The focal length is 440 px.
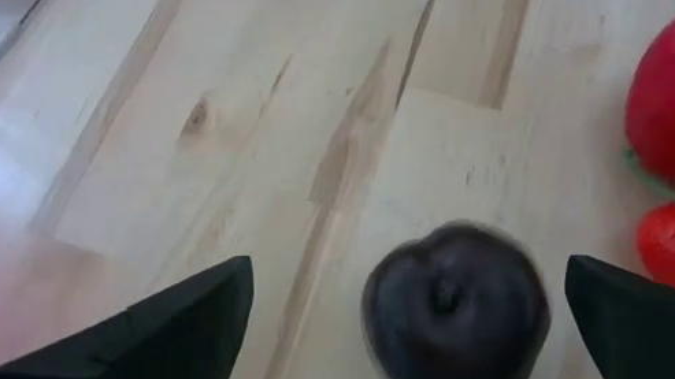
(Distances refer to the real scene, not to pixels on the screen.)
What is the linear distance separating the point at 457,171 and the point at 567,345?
0.078m

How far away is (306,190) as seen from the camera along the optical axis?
18.6 cm

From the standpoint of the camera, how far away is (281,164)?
0.628 ft

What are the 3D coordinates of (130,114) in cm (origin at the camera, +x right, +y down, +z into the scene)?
(-9.3, -3.4, 20.7)

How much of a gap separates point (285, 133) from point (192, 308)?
0.126m

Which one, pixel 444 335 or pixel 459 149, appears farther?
pixel 459 149

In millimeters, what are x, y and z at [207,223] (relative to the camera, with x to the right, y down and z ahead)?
(-53, 14, 186)

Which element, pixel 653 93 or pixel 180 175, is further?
pixel 180 175

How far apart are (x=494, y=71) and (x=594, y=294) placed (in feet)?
0.427

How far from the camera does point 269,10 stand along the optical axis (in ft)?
0.718

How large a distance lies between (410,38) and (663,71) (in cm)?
10.4

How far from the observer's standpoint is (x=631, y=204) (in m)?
0.169

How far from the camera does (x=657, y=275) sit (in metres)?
0.147

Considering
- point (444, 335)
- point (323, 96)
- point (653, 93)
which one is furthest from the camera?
point (323, 96)

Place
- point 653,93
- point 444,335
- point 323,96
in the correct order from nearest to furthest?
point 444,335 < point 653,93 < point 323,96

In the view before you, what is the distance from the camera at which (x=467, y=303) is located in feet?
0.389

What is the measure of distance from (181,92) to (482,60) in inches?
5.44

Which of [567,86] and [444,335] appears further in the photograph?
[567,86]

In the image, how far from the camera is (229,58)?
0.212m

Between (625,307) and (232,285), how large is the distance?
79 millimetres

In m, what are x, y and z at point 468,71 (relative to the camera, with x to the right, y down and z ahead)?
(0.059, -0.053, 0.197)

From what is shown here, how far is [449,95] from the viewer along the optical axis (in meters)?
0.194

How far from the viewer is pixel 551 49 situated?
19.6cm
